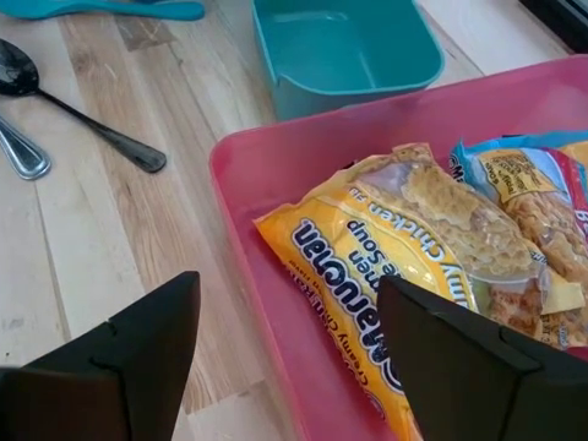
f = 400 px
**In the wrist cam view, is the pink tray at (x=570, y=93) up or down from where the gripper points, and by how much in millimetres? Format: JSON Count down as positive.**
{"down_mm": -44}

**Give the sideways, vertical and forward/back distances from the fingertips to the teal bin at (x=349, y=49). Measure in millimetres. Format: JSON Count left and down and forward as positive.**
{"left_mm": -67, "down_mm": -74, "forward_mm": 257}

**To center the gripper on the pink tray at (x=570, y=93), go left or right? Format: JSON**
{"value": "right"}

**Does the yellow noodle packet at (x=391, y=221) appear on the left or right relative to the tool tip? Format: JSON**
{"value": "right"}

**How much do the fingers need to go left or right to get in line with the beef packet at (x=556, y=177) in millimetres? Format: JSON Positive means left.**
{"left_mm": -154}

